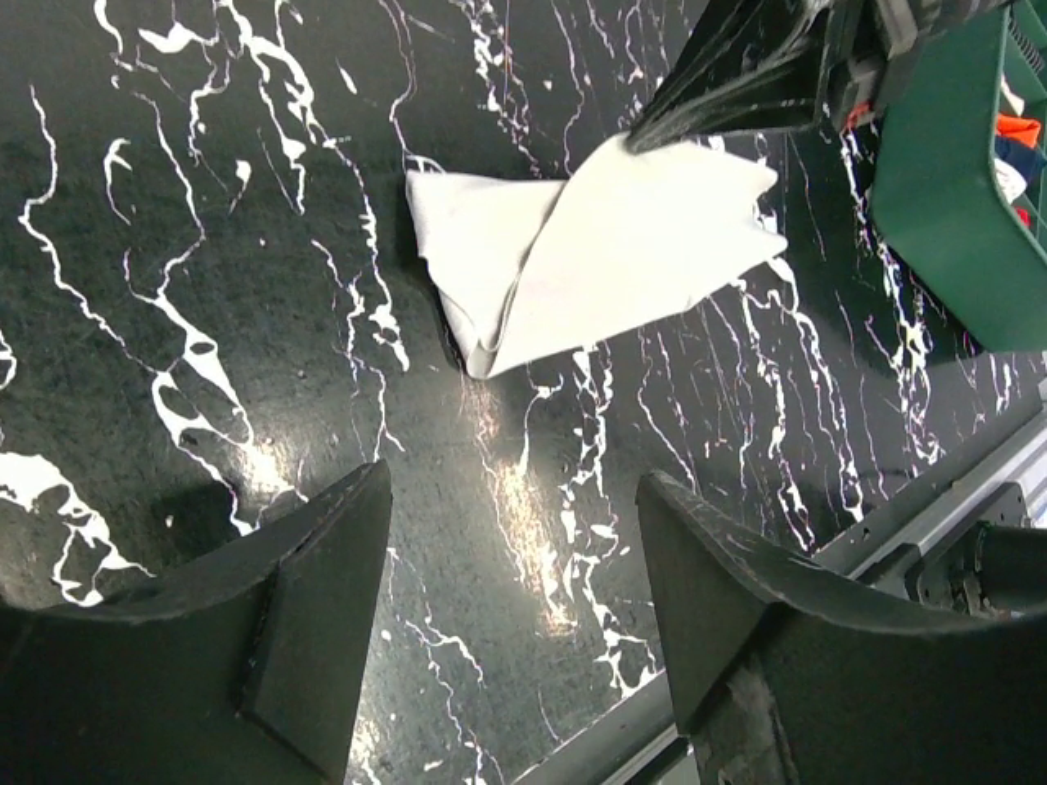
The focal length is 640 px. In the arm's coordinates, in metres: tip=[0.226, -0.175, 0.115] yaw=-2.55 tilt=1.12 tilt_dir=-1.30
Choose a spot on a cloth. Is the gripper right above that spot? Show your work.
Cloth: pixel (543, 269)
Going straight down, the gripper lands at: (360, 487)
Error right in the image ≈ 0.076 m
Error up in the image ≈ 0.099 m
Image right, in the arm's axes = (cos(yaw), sin(yaw)) = (cos(-2.55), sin(-2.55)) = (-0.830, -0.558)
Image up, in the arm's axes = (-sin(yaw), cos(yaw)) = (0.558, -0.830)
Move = error right × image right + error up × image up = 0.076 × (-0.830, -0.558) + 0.099 × (0.558, -0.830) = (-0.008, -0.125) m
Goal = tip + move = (0.226, -0.175) + (-0.008, -0.125) = (0.218, -0.300) m
Distance to move = √((-0.008)² + (-0.125)²) = 0.125 m
Lined up (within 0.02 m)? 0.125 ≥ 0.02, so no
